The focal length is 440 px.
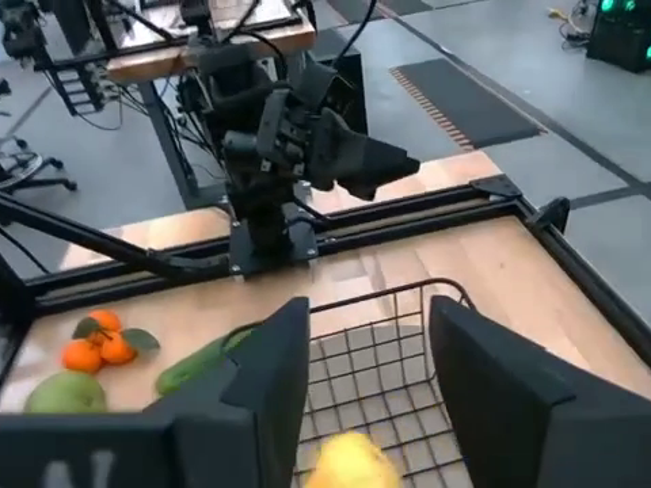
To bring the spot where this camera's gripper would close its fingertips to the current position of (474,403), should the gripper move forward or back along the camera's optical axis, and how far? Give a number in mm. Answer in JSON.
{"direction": "back", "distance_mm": 25}

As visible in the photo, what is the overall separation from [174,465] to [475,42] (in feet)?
13.503

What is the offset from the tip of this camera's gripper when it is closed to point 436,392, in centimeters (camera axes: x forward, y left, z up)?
(34.6, -10.1, -13.5)

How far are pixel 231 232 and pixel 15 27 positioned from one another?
4.594 feet

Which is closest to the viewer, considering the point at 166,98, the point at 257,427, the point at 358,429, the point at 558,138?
the point at 257,427

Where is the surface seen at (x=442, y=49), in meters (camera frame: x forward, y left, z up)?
(3.592, -0.964, 1.598)

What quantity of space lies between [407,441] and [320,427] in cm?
8.7

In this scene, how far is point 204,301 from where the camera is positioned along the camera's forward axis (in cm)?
60.6

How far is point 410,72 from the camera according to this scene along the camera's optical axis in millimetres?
3267

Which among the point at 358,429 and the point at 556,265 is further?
the point at 556,265

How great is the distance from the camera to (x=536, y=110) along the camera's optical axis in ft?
8.497

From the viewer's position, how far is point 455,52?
11.453 ft

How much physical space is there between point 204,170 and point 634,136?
7.355 feet

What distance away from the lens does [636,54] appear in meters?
2.807

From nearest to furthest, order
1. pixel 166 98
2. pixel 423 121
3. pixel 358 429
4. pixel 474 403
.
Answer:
pixel 474 403
pixel 358 429
pixel 166 98
pixel 423 121

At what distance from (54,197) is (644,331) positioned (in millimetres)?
2892

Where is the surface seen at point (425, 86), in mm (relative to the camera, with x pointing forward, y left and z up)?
(3036, -690, 1093)

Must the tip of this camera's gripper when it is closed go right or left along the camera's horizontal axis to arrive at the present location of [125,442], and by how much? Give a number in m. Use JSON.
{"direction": "left", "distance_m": 0.029}

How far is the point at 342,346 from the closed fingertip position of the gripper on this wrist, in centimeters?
42.0

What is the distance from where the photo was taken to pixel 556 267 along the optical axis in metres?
0.558

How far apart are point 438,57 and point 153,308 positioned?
11.172ft

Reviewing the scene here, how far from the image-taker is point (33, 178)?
8.929 feet

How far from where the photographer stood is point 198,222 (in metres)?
0.746

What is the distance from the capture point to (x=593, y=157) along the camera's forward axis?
2.148 meters

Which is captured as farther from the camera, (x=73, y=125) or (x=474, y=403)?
(x=73, y=125)

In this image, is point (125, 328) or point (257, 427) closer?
point (257, 427)

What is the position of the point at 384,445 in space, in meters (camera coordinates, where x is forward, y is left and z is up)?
(0.417, -0.056, -0.191)
